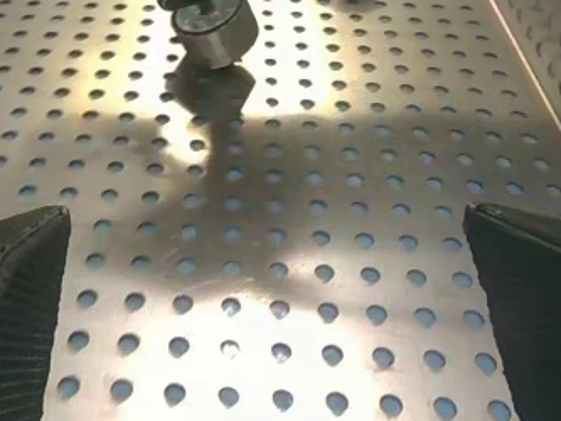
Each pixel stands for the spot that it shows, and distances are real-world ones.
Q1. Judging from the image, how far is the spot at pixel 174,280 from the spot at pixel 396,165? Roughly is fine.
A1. roughly 10 centimetres

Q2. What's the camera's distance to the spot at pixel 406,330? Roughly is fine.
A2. roughly 21 centimetres

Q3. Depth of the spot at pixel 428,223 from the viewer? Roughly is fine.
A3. roughly 24 centimetres

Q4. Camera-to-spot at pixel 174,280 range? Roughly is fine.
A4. roughly 21 centimetres

